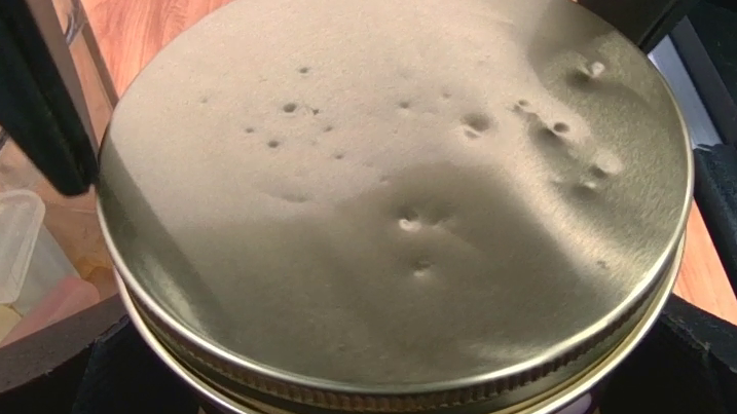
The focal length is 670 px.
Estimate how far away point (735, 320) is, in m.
0.148
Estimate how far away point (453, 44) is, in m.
0.103
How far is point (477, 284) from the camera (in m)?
0.076
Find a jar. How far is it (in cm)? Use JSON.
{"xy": [396, 185], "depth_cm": 8.6}
